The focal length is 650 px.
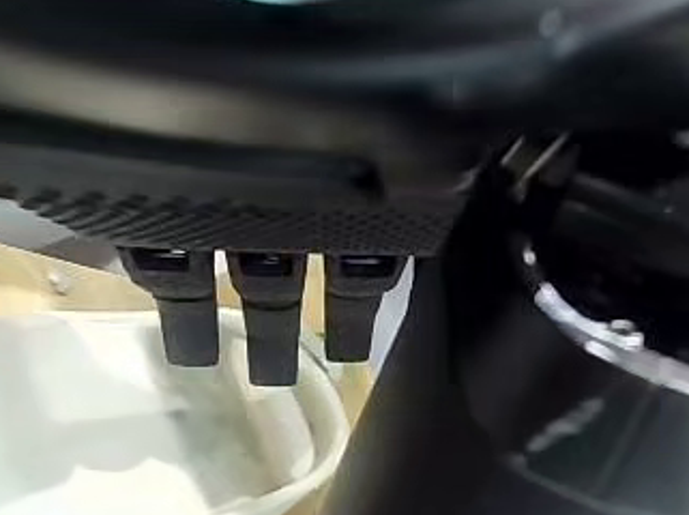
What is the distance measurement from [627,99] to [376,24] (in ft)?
0.07

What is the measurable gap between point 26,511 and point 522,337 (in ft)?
0.51

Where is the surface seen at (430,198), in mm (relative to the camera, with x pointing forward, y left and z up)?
(63, -8, 5)

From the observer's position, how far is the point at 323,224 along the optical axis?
0.231ft

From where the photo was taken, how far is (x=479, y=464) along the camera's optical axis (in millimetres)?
59

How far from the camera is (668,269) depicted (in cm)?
6.1

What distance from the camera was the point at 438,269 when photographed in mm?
68

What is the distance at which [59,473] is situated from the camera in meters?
0.17

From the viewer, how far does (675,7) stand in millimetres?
46

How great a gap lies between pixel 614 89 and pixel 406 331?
0.106 feet

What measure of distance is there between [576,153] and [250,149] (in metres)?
0.03

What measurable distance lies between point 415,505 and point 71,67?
0.05 meters

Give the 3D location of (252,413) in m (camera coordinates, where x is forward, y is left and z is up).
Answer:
(0.253, 0.037, -0.062)

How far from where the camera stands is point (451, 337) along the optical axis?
64mm

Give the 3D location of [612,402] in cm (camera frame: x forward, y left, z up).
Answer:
(5.3, -2.3, -1.2)

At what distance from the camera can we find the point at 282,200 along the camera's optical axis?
0.209 feet

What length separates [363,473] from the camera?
0.237ft

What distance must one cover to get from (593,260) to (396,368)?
0.077ft
